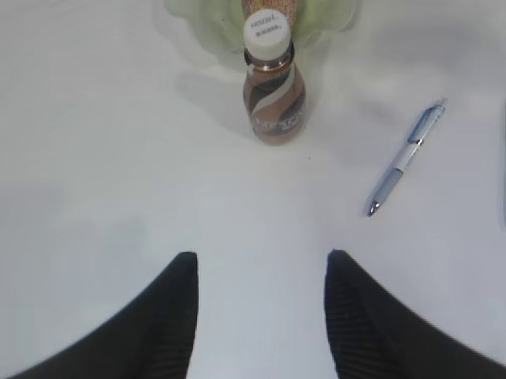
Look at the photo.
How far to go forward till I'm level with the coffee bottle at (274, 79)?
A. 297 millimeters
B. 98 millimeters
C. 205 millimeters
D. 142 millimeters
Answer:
C
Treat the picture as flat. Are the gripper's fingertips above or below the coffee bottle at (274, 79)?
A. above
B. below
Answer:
B
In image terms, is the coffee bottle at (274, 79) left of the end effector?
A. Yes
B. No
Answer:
B
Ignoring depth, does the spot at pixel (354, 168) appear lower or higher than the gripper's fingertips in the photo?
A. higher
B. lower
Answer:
A
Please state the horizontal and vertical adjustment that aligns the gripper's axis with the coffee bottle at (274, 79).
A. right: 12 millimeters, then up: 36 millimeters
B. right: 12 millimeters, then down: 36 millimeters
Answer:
A
